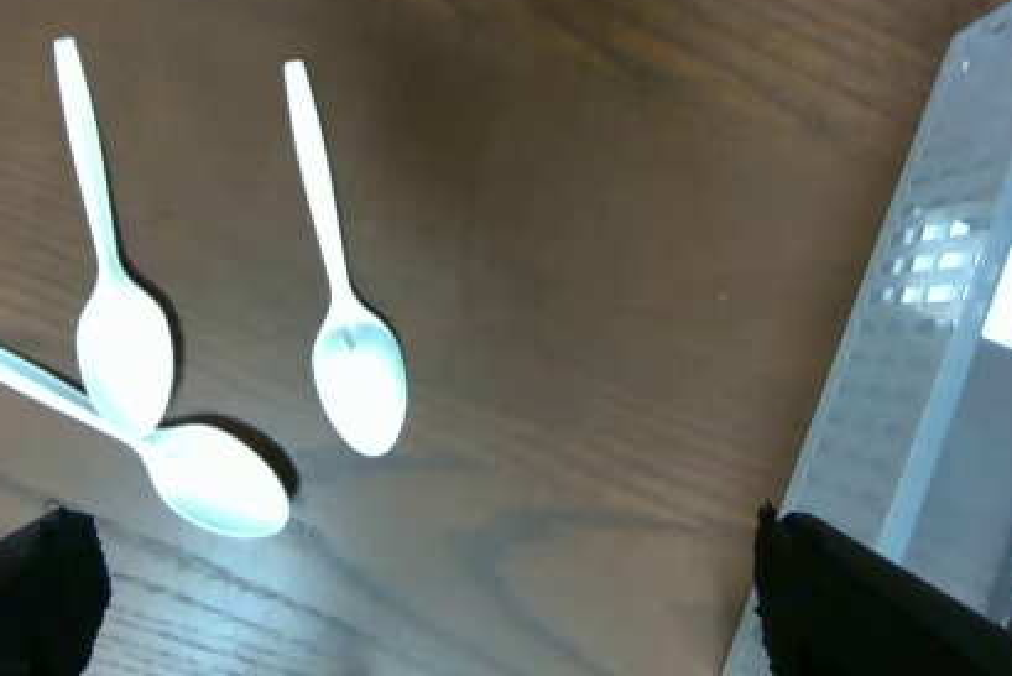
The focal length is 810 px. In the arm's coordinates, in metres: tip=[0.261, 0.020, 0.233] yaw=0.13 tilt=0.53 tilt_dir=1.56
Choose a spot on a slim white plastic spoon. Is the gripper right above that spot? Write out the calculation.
Slim white plastic spoon: at (214, 481)
Going straight down, the gripper lands at: (373, 391)
Offset right in the picture: about -0.064 m
Offset up in the picture: about -0.037 m
Picture right, in the arm's axes = (cos(yaw), sin(yaw)) = (cos(0.13), sin(0.13)) = (0.992, 0.130)
Picture up, in the arm's axes = (-sin(yaw), cos(yaw)) = (-0.130, 0.992)
Move = offset right * picture right + offset up * picture up = -0.064 * (0.992, 0.130) + (-0.037) * (-0.130, 0.992) = (-0.059, -0.045) m
Goal = tip + move = (0.261, 0.020) + (-0.059, -0.045) = (0.202, -0.025) m
Distance to move = sqrt((-0.059)^2 + (-0.045)^2) = 0.074 m
Lined up (within 0.02 m)? 0.074 >= 0.02, so no
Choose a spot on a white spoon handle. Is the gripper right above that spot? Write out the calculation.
White spoon handle: at (65, 55)
Going straight down, the gripper lands at: (373, 391)
Offset right in the picture: about -0.131 m
Offset up in the picture: about 0.139 m
Picture right, in the arm's axes = (cos(yaw), sin(yaw)) = (cos(0.13), sin(0.13)) = (0.992, 0.130)
Picture up, in the arm's axes = (-sin(yaw), cos(yaw)) = (-0.130, 0.992)
Move = offset right * picture right + offset up * picture up = -0.131 * (0.992, 0.130) + 0.139 * (-0.130, 0.992) = (-0.148, 0.121) m
Goal = tip + move = (0.261, 0.020) + (-0.148, 0.121) = (0.113, 0.141) m
Distance to move = sqrt((-0.148)^2 + 0.121^2) = 0.191 m
Lined up (within 0.02 m)? 0.191 >= 0.02, so no
